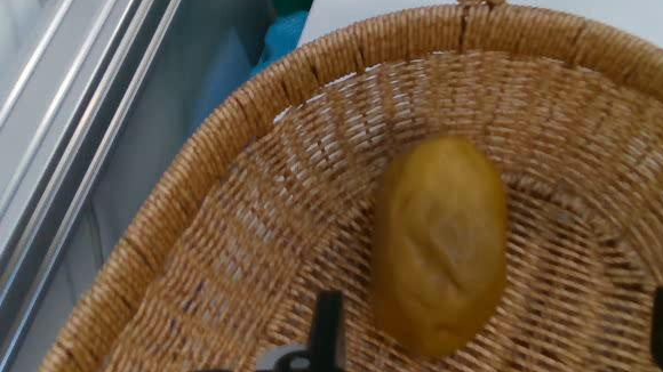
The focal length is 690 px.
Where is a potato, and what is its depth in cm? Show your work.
Position in the image: (439, 243)
Opposite edges: (436, 360), (441, 136)
Apparent span = sqrt((441 - 436)^2 + (360 - 136)^2) = 224 px
Real span ≈ 9.0 cm
Depth = focal length * real span / apparent span = 690 * 9.0 / 224 = 27.7 cm
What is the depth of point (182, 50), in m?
0.618
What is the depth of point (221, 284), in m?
0.307
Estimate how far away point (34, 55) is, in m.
0.455
